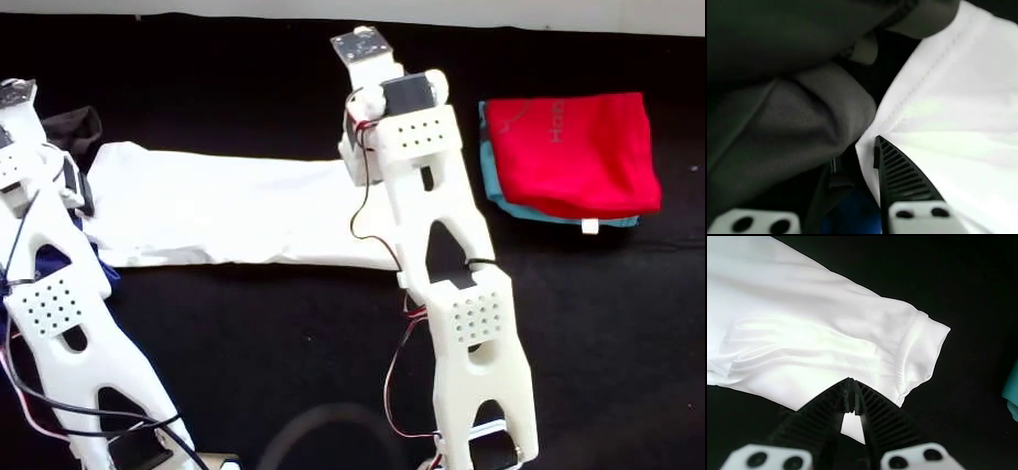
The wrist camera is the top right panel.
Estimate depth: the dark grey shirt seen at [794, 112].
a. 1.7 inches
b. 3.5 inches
b. 3.5 inches
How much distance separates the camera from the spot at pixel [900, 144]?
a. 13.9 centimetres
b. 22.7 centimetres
a. 13.9 centimetres
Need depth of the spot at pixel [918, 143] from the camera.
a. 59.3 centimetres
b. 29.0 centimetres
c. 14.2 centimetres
c. 14.2 centimetres
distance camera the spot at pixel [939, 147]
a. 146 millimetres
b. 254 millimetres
a. 146 millimetres
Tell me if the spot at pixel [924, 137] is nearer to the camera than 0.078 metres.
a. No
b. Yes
a. No
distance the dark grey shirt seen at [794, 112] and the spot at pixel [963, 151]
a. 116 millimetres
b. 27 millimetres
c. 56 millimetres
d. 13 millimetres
a. 116 millimetres
